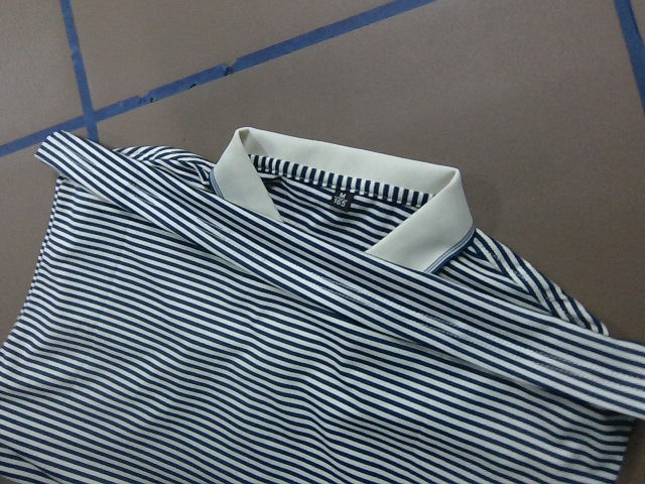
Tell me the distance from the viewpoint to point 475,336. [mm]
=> 287 mm
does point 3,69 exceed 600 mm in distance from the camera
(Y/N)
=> N
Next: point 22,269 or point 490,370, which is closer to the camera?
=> point 490,370
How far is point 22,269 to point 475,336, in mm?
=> 371 mm
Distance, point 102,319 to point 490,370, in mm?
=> 278 mm
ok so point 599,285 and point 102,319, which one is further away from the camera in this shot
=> point 102,319
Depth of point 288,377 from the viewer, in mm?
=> 317 mm
